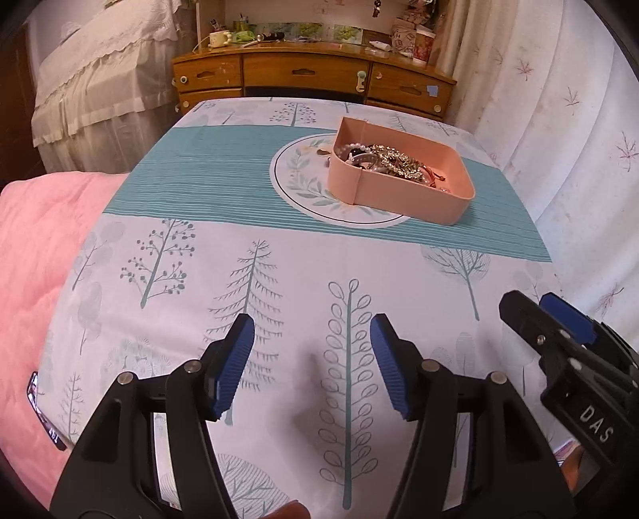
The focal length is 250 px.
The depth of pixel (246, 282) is 20.6 cm.
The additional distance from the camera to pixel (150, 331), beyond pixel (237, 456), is 4.7 cm.
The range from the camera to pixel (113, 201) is 25.7 cm.
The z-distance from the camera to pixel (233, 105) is 43.4 cm.
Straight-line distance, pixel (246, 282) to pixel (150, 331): 9.9 cm.
